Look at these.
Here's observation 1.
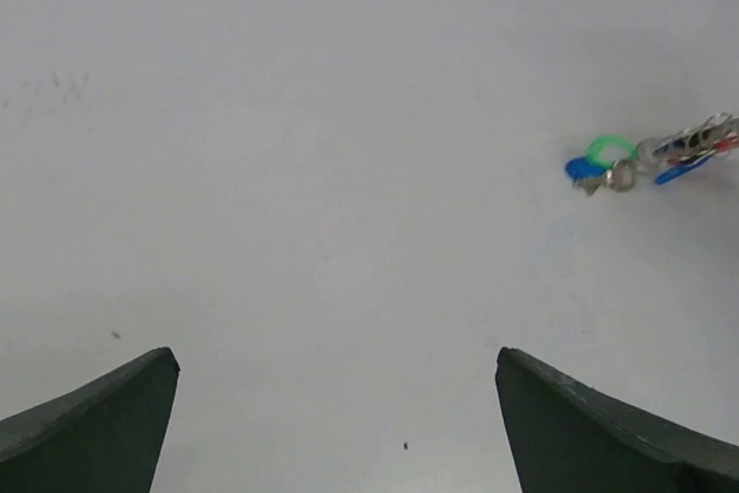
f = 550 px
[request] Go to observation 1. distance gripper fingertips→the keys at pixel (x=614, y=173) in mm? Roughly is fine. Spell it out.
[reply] three hundred sixty-three millimetres
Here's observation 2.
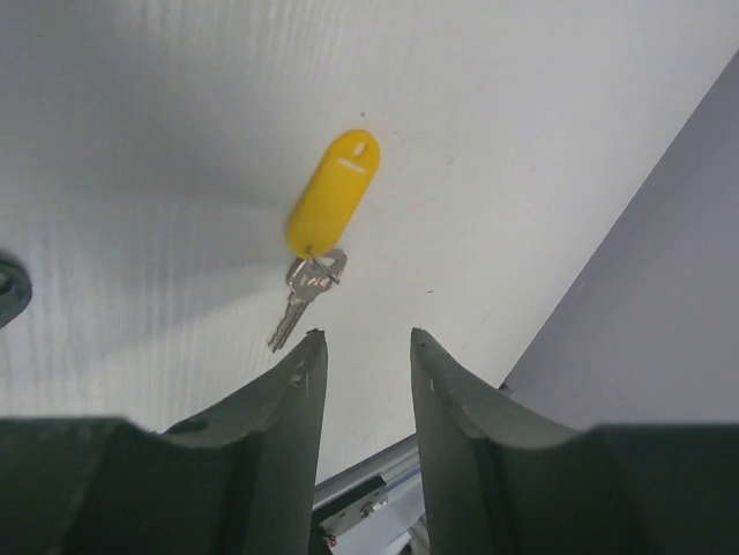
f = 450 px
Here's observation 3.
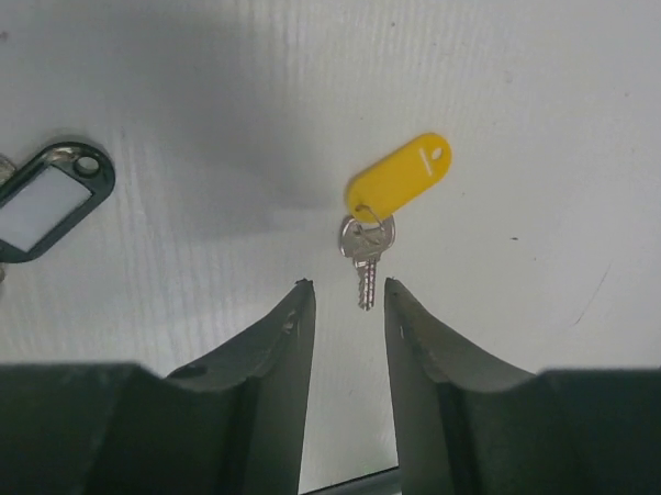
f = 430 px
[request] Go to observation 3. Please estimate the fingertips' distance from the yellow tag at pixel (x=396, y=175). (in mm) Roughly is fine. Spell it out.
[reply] fifty-two millimetres
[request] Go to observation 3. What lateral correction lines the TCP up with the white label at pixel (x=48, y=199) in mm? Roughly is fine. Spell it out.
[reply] left by ninety-three millimetres
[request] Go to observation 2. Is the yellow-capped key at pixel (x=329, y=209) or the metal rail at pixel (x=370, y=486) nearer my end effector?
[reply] the yellow-capped key
